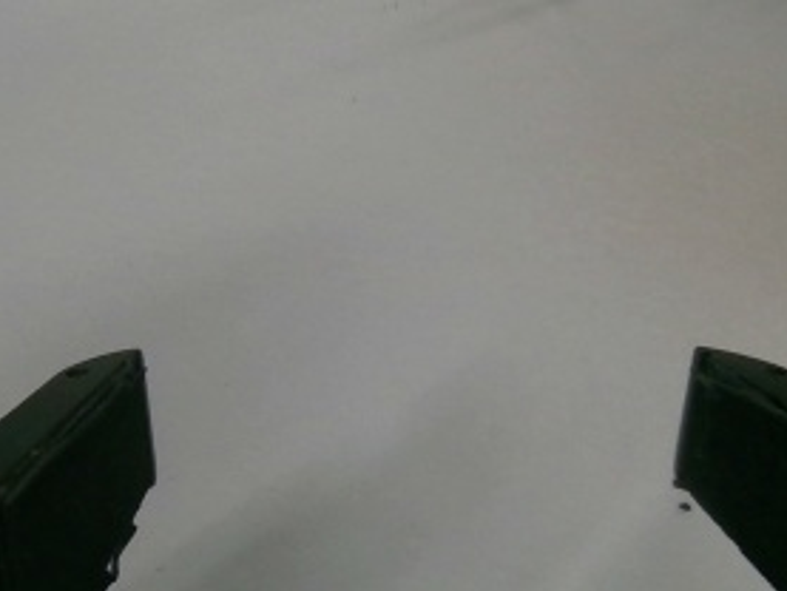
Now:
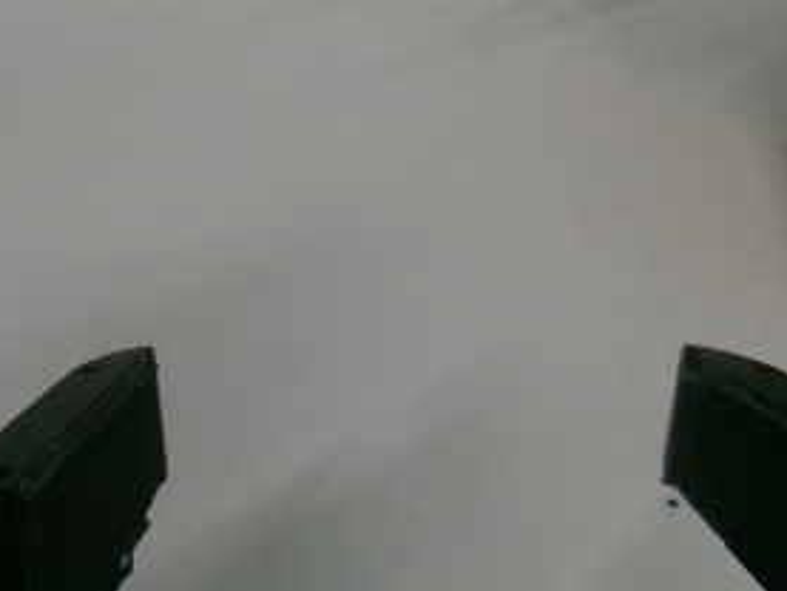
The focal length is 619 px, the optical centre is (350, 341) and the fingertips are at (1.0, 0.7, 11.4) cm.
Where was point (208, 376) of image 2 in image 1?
[198, 377]
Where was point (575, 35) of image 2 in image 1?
[532, 27]
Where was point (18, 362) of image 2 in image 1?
[1, 366]
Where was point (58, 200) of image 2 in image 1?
[35, 199]
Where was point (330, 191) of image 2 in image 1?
[312, 187]
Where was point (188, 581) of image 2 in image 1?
[177, 586]
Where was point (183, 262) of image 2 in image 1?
[169, 261]
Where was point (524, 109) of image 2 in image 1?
[496, 101]
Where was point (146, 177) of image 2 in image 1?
[125, 174]
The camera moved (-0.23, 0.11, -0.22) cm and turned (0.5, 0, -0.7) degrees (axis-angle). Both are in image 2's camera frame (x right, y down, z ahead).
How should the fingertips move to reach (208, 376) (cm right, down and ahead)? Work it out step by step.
Same point in image 1: (198, 377)
Lens distortion: small
Corrected for the turn = (198, 377) rotated by (-0.5, 0, 0.7) degrees = (197, 381)
Disparity in x = 197 − 208 = -11 px
Pixels from centre = 197 − 350 = -153 px
Depth = (focal length × move right − pixels from centre × move ahead) ÷ disparity = (619 × (-0.23) − (-153) × (-0.22)) ÷ (-11) = (-142.37 − 33.66) ÷ (-11) = -176.03 ÷ (-11) = 16.0 cm
Right of the camera = (x − centre x) × depth ÷ focal length = (208 − 350) × 16.0 ÷ 619 = -3.7 cm
Down from the camera = (y − centre y) × depth ÷ focal length = (376 − 341) × 16.0 ÷ 619 = 0.9 cm
From the fingertips = (right, down, depth) − fingertips = (-3.7, 0.9, 16.0) − (1.0, 0.7, 11.4) = (-4.7, 0.2, 4.6) cm
Is that point where the fingertips would close? no
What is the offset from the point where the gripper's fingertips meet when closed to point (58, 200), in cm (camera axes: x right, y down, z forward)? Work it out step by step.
Same point in image 1: (35, 199)
Lens distortion: small, but there's too little parallax to triangulate reliably
Depth by eye ≈ 19.1 cm
Right of the camera = (x − centre x) × depth ÷ focal length = (58 − 350) × 19.1 ÷ 619 = -9.0 cm
Down from the camera = (y − centre y) × depth ÷ focal length = (200 − 341) × 19.1 ÷ 619 = -4.4 cm
From the fingertips = (right, down, depth) − fingertips = (-9.0, -4.4, 19.1) − (1.0, 0.7, 11.4) = (-10.0, -5.1, 7.7) cm
Is that point where the fingertips would close? no
